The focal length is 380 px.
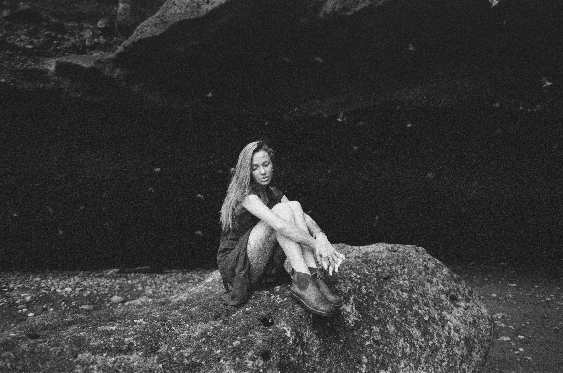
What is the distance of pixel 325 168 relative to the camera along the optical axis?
20.6ft

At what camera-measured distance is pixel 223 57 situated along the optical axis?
16.9 feet

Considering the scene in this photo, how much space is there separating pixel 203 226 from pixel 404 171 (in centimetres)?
361

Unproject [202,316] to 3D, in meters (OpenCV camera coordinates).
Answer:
(-0.56, 0.92, 2.65)

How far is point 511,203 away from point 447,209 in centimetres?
103

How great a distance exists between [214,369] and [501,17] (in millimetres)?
5106

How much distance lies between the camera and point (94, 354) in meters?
2.31

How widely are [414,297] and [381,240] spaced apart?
3.92 m

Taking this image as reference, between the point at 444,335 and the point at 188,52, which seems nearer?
the point at 444,335

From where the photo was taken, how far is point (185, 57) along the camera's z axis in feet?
16.6

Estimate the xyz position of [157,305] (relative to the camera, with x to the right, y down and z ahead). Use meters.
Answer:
(-1.08, 1.04, 3.29)

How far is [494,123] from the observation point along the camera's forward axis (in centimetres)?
575

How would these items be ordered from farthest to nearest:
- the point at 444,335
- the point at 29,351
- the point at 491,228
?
the point at 491,228 → the point at 444,335 → the point at 29,351

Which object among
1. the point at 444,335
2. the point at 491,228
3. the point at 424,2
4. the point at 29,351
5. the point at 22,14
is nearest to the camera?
the point at 29,351

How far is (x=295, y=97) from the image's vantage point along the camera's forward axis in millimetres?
5648

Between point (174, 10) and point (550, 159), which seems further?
point (550, 159)

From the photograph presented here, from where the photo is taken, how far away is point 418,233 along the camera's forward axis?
6.80 metres

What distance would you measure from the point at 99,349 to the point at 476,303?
10.3 ft

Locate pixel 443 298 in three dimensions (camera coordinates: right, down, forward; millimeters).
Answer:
(1405, 971, 3258)

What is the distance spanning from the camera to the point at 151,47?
4.89 metres

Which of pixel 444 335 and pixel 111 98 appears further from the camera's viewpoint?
pixel 111 98

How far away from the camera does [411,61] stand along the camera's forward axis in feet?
17.3

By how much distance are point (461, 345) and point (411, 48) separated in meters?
3.57
